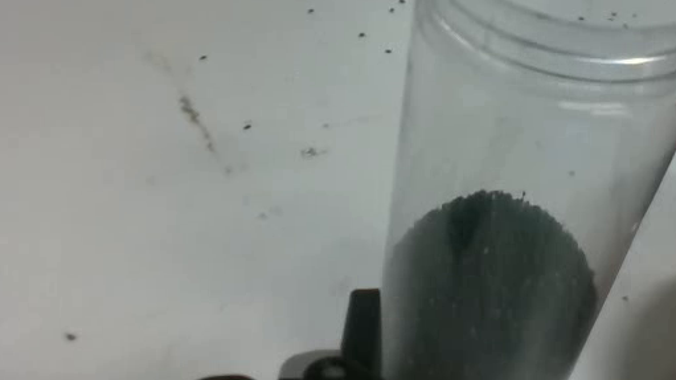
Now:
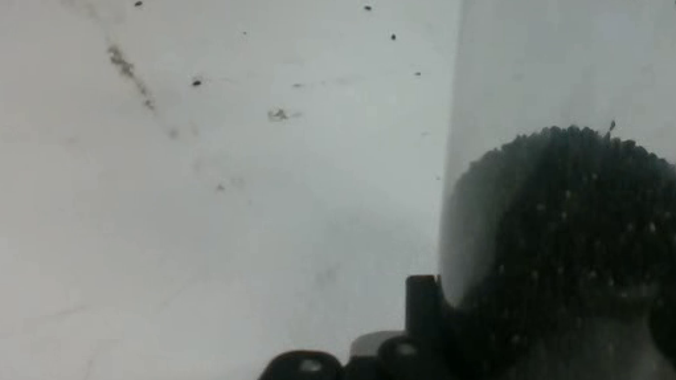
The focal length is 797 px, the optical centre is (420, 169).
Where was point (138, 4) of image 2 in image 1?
[202, 58]
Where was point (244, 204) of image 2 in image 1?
[279, 229]
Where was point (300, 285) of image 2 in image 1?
[319, 294]
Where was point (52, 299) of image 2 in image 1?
[140, 304]
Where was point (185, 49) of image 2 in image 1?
[238, 97]
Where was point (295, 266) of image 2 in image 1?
[315, 279]
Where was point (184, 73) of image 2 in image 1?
[238, 118]
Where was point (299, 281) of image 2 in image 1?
[318, 290]
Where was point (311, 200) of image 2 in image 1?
[330, 225]
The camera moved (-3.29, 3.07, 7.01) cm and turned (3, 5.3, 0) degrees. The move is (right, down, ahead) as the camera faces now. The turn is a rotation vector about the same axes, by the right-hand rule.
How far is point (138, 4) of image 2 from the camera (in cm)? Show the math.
In image 1: (202, 58)
Lens distortion: small
With the camera's turn undone = (202, 58) rotated by (-3, -5.3, 0) degrees = (122, 98)
Disparity in y = 98 − 4 = 94 px
Pixels from centre = 98 − 169 = -71 px
Depth = (focal length × move down − pixels from centre × move ahead) ÷ disparity = (797 × 3.07 − (-71) × 7.01) ÷ 94 = (2446.79 − (-497.71)) ÷ 94 = 2944.5 ÷ 94 = 31.3 cm
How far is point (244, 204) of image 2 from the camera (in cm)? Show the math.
In image 1: (279, 229)
Lens distortion: small
With the camera's turn undone = (279, 229) rotated by (-3, -5.3, 0) degrees = (200, 273)
Disparity in y = 273 − 204 = 69 px
Pixels from centre = 273 − 169 = 104 px
Depth = (focal length × move down − pixels from centre × move ahead) ÷ disparity = (797 × 3.07 − 104 × 7.01) ÷ 69 = (2446.79 − 729.04) ÷ 69 = 1717.75 ÷ 69 = 24.9 cm
